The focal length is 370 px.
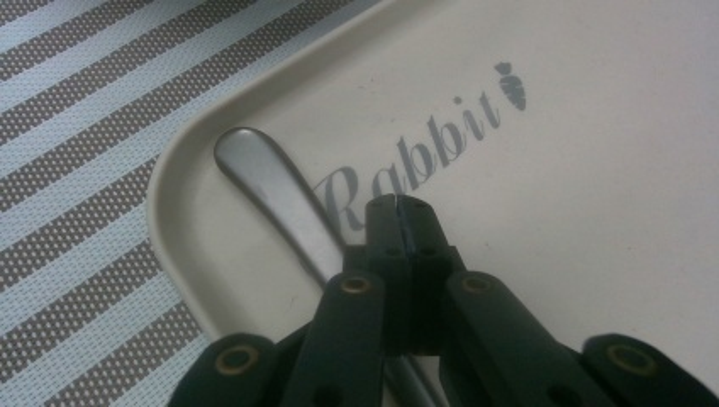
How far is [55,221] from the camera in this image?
4.44 inches

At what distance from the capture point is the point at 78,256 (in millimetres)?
110

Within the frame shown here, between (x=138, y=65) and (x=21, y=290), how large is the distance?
81 millimetres

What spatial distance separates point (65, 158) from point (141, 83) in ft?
0.114

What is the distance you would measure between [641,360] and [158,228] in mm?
109

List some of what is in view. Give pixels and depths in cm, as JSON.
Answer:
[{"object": "metal utensil", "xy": [272, 192], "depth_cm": 11.3}]

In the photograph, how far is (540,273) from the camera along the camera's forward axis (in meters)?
0.114

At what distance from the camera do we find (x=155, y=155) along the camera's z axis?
12.1 cm

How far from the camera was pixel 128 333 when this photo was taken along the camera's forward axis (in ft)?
0.344

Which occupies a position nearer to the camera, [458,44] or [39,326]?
[39,326]

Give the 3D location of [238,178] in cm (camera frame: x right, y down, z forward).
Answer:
(-3.8, -0.8, 11.4)

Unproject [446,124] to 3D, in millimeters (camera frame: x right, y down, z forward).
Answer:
(30, -27, 126)

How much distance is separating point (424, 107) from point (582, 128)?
57 mm

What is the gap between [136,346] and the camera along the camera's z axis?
10.4 centimetres

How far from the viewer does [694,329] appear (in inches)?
4.40

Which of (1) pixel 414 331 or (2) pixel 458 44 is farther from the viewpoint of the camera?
(2) pixel 458 44

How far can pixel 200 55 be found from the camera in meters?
0.132
